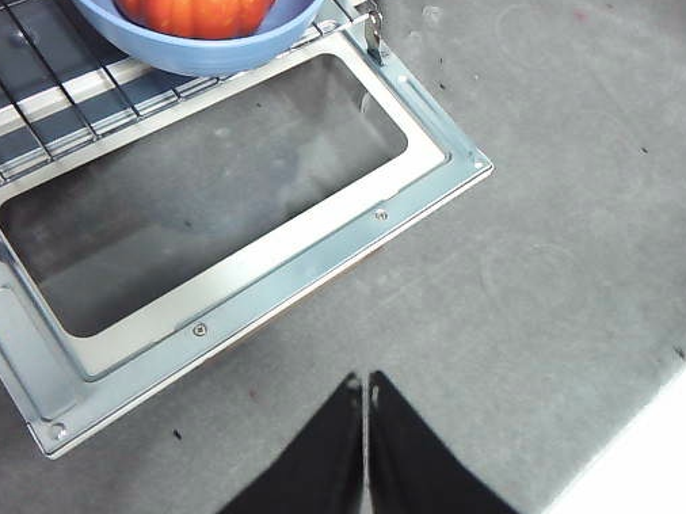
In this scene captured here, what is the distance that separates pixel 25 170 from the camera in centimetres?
34.4

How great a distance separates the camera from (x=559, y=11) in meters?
0.522

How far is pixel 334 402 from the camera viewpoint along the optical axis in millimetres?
105

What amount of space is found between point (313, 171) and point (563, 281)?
18.5cm

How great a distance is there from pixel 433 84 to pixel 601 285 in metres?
0.191

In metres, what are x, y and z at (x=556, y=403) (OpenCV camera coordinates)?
(0.132, 0.091, 0.379)

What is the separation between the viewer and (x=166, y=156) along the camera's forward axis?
398mm

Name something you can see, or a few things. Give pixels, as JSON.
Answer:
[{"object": "open door", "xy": [235, 255]}, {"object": "rack", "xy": [3, 79]}]

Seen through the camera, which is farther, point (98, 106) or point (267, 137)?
point (267, 137)

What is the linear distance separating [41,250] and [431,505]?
13.38 inches

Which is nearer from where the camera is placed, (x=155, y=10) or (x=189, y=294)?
(x=155, y=10)

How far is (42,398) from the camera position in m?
0.291

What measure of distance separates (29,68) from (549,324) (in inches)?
14.32

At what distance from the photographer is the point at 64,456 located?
0.322 metres

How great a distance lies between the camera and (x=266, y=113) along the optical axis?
426 millimetres

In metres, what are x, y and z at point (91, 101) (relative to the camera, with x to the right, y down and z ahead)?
(-0.143, -0.089, 0.357)

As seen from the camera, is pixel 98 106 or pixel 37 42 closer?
pixel 98 106

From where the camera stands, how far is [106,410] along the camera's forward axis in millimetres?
295
